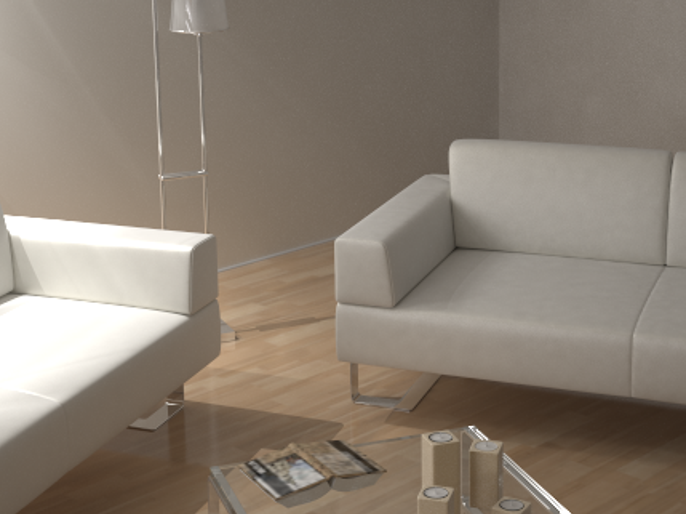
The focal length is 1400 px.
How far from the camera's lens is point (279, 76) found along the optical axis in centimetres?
583

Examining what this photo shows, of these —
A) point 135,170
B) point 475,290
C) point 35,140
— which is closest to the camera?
point 475,290

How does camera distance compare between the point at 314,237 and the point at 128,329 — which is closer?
the point at 128,329

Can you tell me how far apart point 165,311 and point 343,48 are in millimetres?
2239

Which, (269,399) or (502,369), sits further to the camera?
(269,399)

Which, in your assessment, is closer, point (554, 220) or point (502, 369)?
point (502, 369)

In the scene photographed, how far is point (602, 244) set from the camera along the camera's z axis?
451 cm

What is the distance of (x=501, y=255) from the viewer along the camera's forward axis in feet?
15.1

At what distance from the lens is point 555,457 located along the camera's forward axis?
407cm

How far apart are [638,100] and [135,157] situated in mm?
2332

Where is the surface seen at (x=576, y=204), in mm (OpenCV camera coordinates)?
(750, -173, 4525)

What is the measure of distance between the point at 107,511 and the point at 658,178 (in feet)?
6.48

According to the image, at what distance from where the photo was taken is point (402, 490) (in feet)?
10.9

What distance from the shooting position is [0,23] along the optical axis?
4.86 meters

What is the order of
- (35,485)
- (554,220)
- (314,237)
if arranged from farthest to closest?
(314,237) → (554,220) → (35,485)

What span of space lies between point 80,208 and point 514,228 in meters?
1.69

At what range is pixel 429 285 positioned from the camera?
4319mm

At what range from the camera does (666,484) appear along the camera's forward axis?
3.90 meters

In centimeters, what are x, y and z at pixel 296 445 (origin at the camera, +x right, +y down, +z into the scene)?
(-11, 45, 342)

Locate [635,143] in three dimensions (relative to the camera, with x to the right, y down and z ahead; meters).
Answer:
(1.32, -0.52, 6.35)

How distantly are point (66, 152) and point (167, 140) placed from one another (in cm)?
47

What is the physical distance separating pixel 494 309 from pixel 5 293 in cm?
148

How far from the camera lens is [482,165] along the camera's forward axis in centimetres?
464
